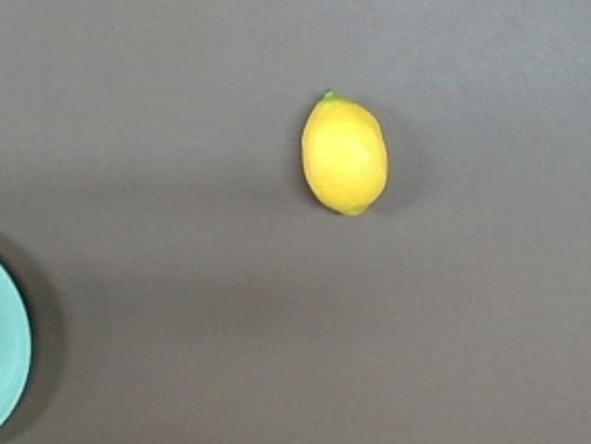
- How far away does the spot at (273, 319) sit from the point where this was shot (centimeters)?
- That's 63.5 centimeters.
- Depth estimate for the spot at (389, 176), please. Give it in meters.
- Around 0.609 meters.
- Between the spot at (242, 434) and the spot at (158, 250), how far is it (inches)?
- Close to 6.4 inches.
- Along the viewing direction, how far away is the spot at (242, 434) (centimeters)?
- The depth is 65.2 centimeters.
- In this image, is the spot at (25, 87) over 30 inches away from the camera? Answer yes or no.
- No
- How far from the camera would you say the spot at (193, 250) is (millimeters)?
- I'd estimate 632 millimeters.
